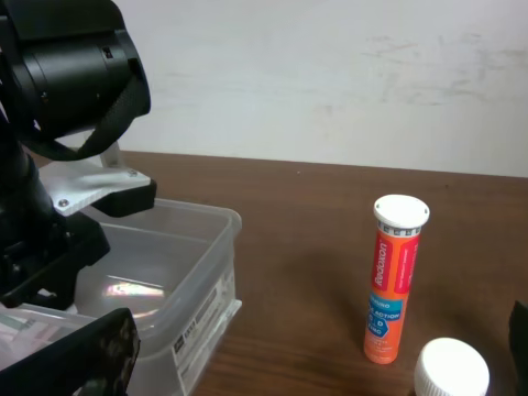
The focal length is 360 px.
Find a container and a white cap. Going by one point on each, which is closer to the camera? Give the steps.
Container: at (402, 212), depth ≈ 22.0 cm
White cap: at (450, 369), depth ≈ 15.1 cm
Comparison: 15.1 < 22.0
Closer to the camera: white cap
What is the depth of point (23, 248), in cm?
21.1
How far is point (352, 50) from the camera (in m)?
0.527
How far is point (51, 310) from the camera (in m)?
0.197
